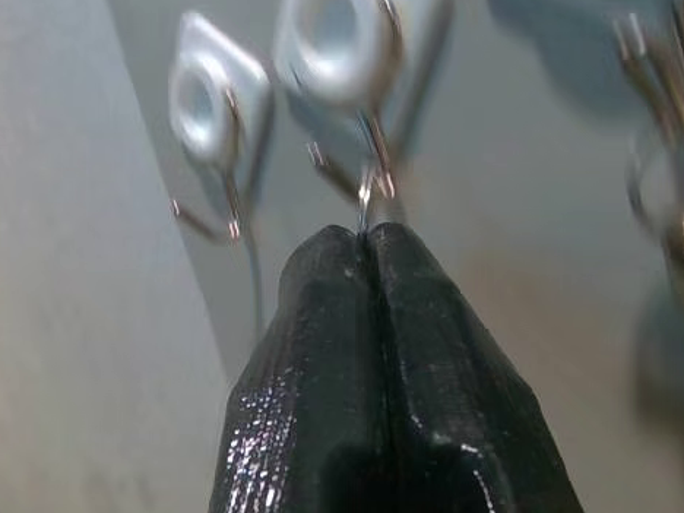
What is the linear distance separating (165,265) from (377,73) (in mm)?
147

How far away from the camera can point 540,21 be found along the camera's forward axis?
96mm

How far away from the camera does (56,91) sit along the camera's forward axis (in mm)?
275

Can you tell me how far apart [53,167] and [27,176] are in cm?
5.6

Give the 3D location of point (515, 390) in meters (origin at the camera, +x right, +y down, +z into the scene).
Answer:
(0.018, 0.014, 0.065)

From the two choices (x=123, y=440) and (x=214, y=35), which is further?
(x=123, y=440)

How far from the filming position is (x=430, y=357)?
0.065 m

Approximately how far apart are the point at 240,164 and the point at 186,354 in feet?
0.353

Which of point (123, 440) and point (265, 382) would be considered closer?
point (265, 382)

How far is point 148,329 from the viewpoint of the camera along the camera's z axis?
0.275 metres

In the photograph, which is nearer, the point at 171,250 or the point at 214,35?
the point at 214,35

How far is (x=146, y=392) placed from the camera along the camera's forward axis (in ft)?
0.985

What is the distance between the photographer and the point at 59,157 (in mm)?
300

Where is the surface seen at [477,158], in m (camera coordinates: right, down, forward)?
(0.026, -0.019, 0.114)

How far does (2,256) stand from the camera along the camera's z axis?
18.31 inches

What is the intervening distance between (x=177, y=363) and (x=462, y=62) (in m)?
0.195

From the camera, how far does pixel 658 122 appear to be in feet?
0.288

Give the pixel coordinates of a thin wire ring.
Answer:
(367, 200)
